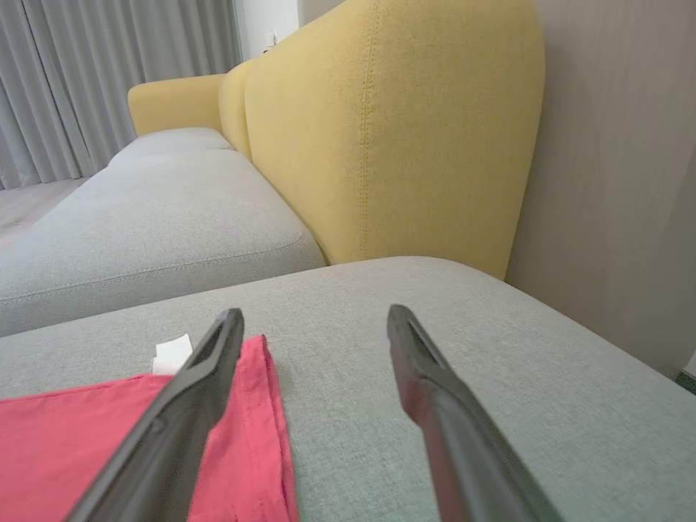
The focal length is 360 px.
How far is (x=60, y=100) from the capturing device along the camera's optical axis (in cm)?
271.4

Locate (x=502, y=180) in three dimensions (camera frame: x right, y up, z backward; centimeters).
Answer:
(22.7, 11.9, -56.6)

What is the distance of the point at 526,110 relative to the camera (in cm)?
53.3

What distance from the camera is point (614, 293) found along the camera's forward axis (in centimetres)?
52.8

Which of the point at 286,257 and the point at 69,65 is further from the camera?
the point at 69,65

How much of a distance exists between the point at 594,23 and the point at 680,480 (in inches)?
21.31

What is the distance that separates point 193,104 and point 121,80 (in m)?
1.023

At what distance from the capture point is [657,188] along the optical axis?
459 millimetres

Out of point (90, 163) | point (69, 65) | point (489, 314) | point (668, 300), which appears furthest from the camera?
point (90, 163)

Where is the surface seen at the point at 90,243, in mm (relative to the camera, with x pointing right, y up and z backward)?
(-401, 28, -521)

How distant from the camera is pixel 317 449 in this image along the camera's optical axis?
0.181 meters

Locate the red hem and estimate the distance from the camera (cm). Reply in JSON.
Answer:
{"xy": [252, 435], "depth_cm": 18.3}

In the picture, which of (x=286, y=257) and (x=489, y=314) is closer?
(x=489, y=314)

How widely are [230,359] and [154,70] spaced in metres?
3.624

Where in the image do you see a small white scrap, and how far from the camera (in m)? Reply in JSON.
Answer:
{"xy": [172, 355], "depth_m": 0.245}

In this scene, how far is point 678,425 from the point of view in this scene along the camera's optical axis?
0.694 ft

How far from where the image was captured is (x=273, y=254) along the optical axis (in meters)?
0.554

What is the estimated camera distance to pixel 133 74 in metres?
2.868

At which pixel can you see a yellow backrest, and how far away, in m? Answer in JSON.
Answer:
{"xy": [390, 130], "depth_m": 0.479}

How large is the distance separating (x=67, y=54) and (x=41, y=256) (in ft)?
10.485
